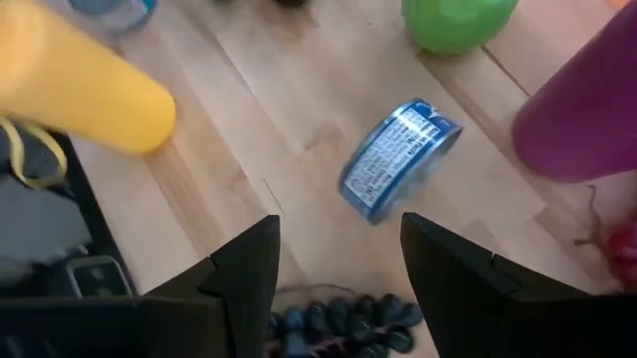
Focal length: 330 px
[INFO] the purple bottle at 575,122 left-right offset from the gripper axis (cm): 12.5 to the right
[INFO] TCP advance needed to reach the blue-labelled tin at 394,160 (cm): 7.4
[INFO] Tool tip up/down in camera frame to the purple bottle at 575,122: up
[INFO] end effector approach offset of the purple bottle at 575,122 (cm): 7.1
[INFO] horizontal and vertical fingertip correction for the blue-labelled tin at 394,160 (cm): 3.2 to the right; 0.1 up
